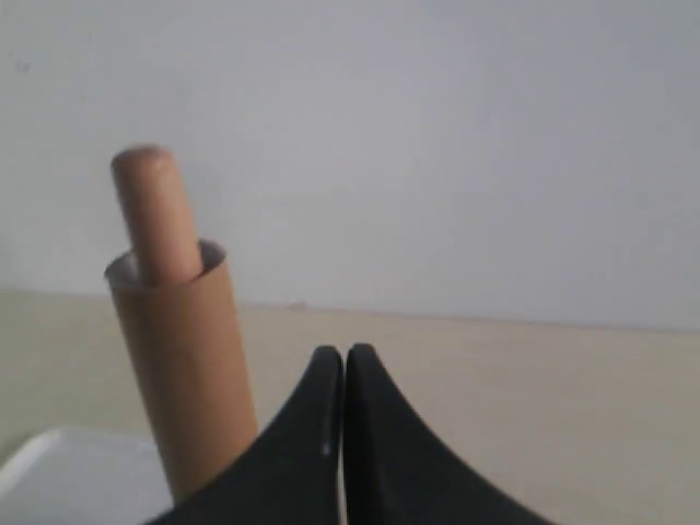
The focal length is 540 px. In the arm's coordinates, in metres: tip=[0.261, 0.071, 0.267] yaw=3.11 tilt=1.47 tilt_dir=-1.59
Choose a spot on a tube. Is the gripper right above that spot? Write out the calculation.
Tube: at (187, 373)
Where the gripper would land: below the picture
Offset right in the picture ≈ -0.073 m
Offset up in the picture ≈ 0.088 m
Picture right, in the arm's axes = (cos(yaw), sin(yaw)) = (cos(3.11), sin(3.11)) = (-1.000, 0.032)
Picture up, in the arm's axes = (-sin(yaw), cos(yaw)) = (-0.032, -1.000)
Move = offset right * picture right + offset up * picture up = -0.073 * (-1.000, 0.032) + 0.088 * (-0.032, -1.000) = (0.070, -0.090) m
Goal = tip + move = (0.261, 0.071) + (0.070, -0.090) = (0.331, -0.019) m
Distance to move = sqrt(0.070^2 + (-0.090)^2) = 0.114 m
Lined up (within 0.02 m)? 0.114 >= 0.02, so no
